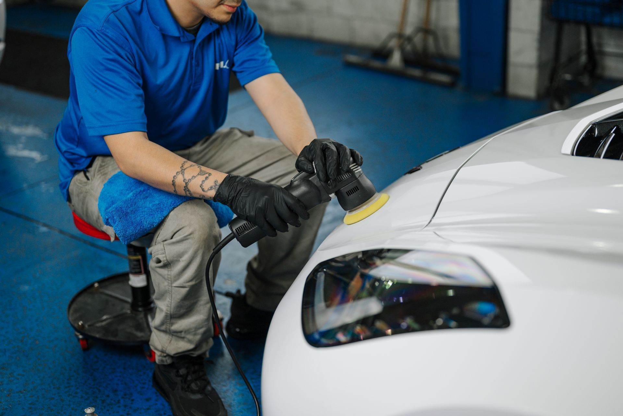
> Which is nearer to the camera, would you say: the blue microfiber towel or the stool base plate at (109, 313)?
the blue microfiber towel
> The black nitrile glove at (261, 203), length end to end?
0.23m
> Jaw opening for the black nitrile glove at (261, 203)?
0.10m
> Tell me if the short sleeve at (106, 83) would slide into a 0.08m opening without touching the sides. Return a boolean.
false
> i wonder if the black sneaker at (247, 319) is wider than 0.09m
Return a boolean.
true
